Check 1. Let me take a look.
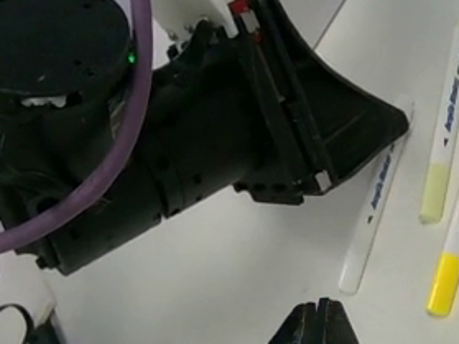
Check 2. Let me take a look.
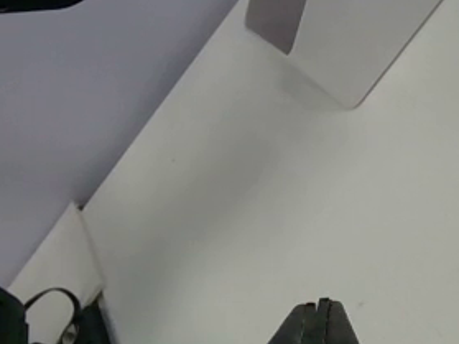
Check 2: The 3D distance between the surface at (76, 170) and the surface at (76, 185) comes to 20 mm.
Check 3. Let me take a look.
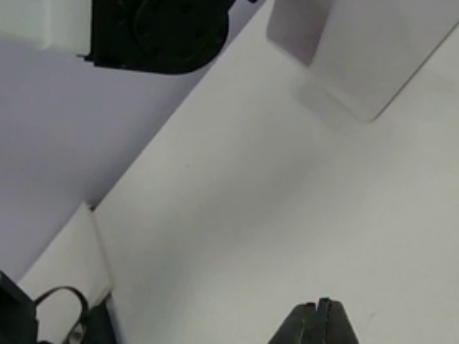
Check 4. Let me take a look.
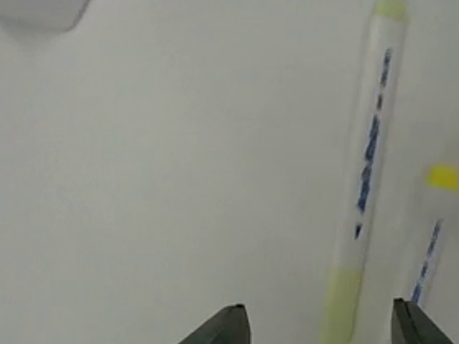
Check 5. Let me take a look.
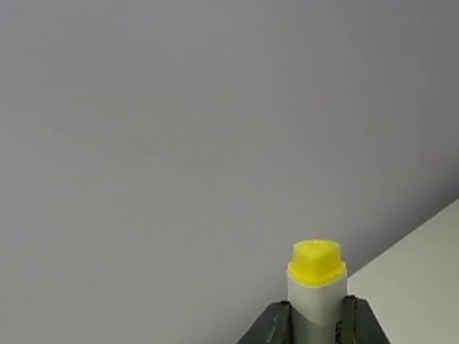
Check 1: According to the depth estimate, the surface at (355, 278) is 359 mm from the camera.
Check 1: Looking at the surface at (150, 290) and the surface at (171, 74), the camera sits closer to the surface at (171, 74).
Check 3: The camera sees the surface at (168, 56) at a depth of 343 mm.
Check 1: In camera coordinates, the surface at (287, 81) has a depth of 303 mm.
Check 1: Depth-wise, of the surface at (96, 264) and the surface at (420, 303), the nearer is the surface at (420, 303).
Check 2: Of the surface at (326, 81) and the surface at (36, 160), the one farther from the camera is the surface at (36, 160).
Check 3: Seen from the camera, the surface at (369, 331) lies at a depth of 378 mm.
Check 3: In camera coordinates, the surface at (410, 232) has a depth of 396 mm.
